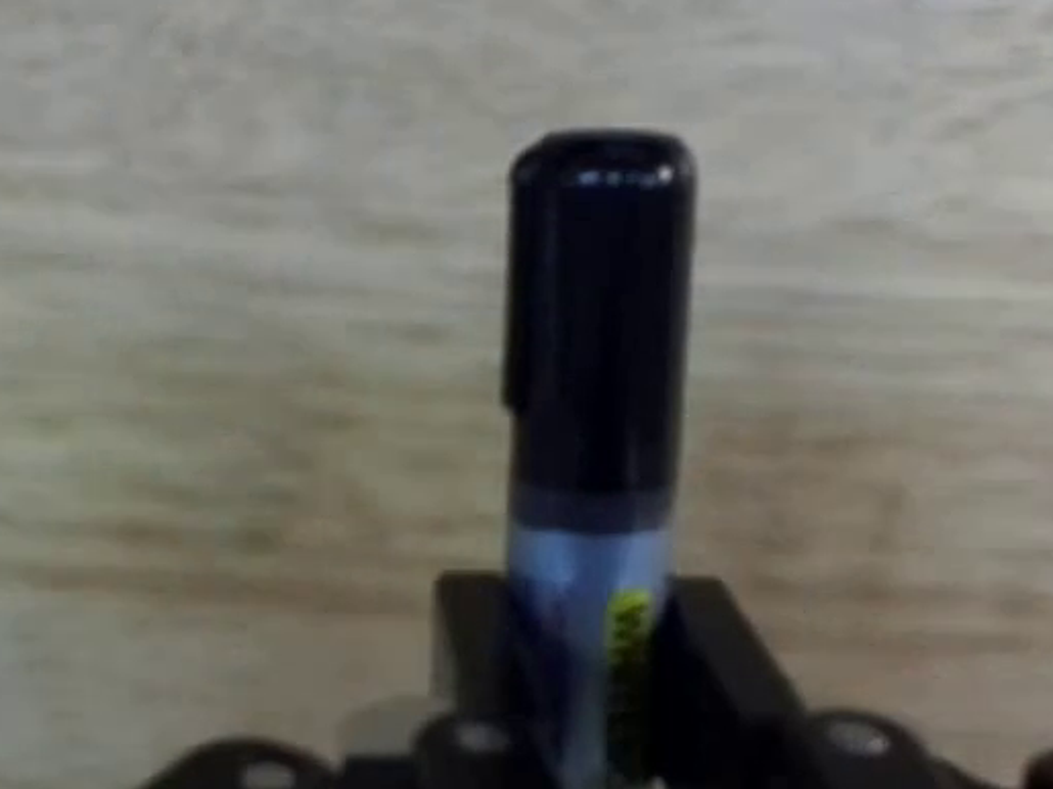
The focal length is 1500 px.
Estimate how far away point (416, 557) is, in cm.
20.7
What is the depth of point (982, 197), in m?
0.192
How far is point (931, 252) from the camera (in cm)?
19.4
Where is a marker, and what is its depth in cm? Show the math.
Position in the image: (600, 276)
Edges: (510, 496), (671, 504)
Apparent size = sqrt((671 - 510)^2 + (504 - 496)^2) = 161 px
True size: about 1.6 cm
Distance from the camera = focal length * true size / apparent size = 1500 * 1.6 / 161 = 14.9 cm
